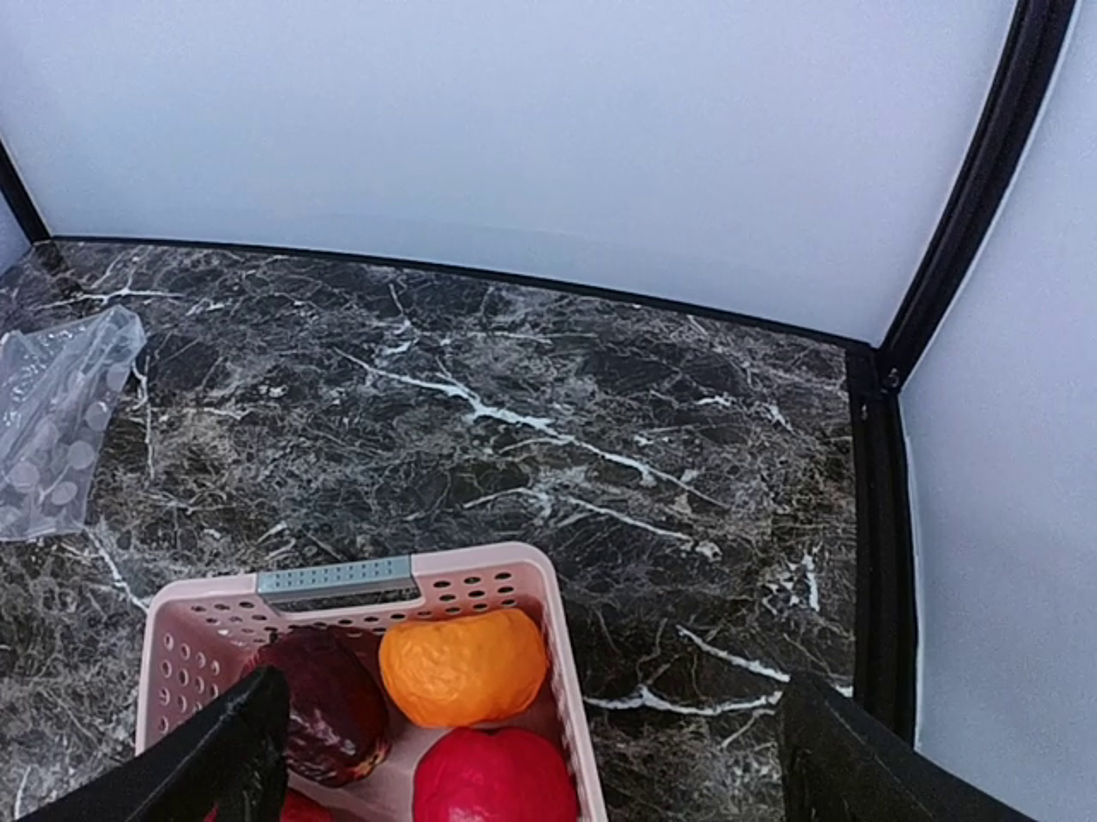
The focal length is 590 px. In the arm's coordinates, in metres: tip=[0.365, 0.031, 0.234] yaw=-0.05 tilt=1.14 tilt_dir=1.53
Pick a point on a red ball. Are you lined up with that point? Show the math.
Red ball: at (504, 774)
Going straight down, the gripper lands at: (542, 775)
Offset right in the picture ~ -0.015 m
Offset up in the picture ~ 0.000 m
Picture right, in the arm's axes = (cos(yaw), sin(yaw)) = (cos(-0.05), sin(-0.05)) = (0.999, -0.050)
Picture up, in the arm's axes = (-sin(yaw), cos(yaw)) = (0.050, 0.999)
Move = offset right * picture right + offset up * picture up = -0.015 * (0.999, -0.050) + 0.000 * (0.050, 0.999) = (-0.015, 0.001) m
New position = tip + move = (0.365, 0.031) + (-0.015, 0.001) = (0.350, 0.032) m
Length of the move = sqrt((-0.015)**2 + 0.001**2) = 0.015 m
Lined up (within 0.02 m)? 0.015 < 0.02, so yes
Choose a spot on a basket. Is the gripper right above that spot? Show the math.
Basket: at (208, 624)
Going straight down, the gripper lands at: (542, 775)
Offset right in the picture ~ -0.179 m
Offset up in the picture ~ 0.065 m
Picture right, in the arm's axes = (cos(yaw), sin(yaw)) = (cos(-0.05), sin(-0.05)) = (0.999, -0.050)
Picture up, in the arm's axes = (-sin(yaw), cos(yaw)) = (0.050, 0.999)
Move = offset right * picture right + offset up * picture up = -0.179 * (0.999, -0.050) + 0.065 * (0.050, 0.999) = (-0.176, 0.074) m
New position = tip + move = (0.365, 0.031) + (-0.176, 0.074) = (0.189, 0.105) m
Length of the move = sqrt((-0.176)**2 + 0.074**2) = 0.191 m
Lined up (within 0.02 m)? 0.191 >= 0.02, so no
